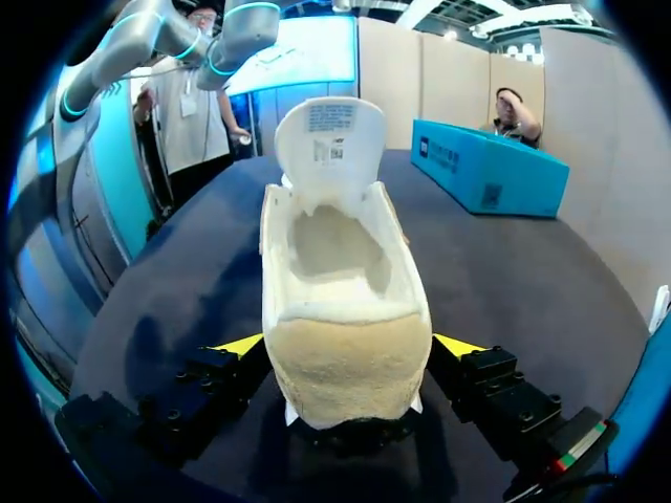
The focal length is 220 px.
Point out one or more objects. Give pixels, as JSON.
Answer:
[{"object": "shoe", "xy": [341, 263]}]

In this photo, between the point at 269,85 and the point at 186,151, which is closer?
the point at 186,151

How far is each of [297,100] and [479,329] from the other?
2.02m

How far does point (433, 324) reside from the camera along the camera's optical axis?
185 millimetres

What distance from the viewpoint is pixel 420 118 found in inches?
69.96

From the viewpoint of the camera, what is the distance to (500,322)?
17.8 centimetres

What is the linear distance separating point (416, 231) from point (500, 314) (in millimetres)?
168

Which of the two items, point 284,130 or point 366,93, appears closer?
point 284,130

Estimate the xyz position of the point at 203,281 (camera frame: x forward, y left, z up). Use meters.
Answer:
(0.232, 0.183, -0.029)

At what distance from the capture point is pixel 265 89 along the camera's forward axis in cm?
133.8

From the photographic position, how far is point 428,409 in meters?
0.13

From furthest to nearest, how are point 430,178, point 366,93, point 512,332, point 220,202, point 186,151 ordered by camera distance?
point 366,93 > point 186,151 > point 430,178 > point 220,202 > point 512,332

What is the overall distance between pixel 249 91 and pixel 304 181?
1.87 m

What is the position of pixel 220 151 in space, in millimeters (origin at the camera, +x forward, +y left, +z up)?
(912, 676, 556)

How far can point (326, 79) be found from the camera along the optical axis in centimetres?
131.5

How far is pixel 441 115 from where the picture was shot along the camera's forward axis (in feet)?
5.75

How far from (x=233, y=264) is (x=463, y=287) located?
0.912ft

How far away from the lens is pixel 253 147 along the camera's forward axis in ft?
5.80
